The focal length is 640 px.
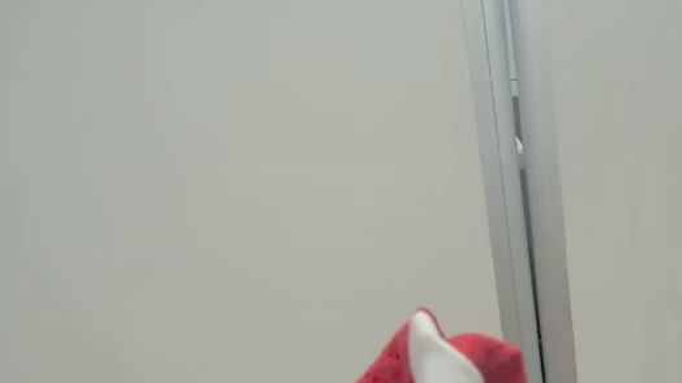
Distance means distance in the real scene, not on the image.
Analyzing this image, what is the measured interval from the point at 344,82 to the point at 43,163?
382mm

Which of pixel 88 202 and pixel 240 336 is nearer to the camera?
pixel 240 336

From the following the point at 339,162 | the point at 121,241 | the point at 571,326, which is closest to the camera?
the point at 571,326

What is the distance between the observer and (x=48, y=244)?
83.2 cm

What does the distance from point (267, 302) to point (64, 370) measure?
292 mm

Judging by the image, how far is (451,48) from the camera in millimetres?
672

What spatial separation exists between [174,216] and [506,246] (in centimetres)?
37.6

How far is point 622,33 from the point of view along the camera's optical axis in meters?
0.61

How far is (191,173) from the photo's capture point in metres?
0.77

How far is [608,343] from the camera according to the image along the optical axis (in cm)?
60.1

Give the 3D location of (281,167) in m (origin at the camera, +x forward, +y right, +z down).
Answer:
(0.730, -0.063, -0.023)

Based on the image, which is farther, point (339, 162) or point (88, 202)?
point (88, 202)

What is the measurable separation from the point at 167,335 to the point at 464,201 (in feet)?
1.25

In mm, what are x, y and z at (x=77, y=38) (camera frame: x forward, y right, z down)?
(823, -289, -162)

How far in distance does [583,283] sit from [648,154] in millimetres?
135

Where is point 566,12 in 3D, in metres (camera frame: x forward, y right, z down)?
(0.636, 0.213, -0.167)

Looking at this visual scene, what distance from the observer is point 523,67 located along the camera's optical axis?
2.128 ft

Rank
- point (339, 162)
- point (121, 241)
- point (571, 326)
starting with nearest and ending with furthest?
point (571, 326) < point (339, 162) < point (121, 241)

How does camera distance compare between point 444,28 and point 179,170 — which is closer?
point 444,28

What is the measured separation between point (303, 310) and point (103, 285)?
25.4 centimetres

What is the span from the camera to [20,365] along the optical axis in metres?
0.84

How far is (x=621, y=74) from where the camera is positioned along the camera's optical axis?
2.013 ft

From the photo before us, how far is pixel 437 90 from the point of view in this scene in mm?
675
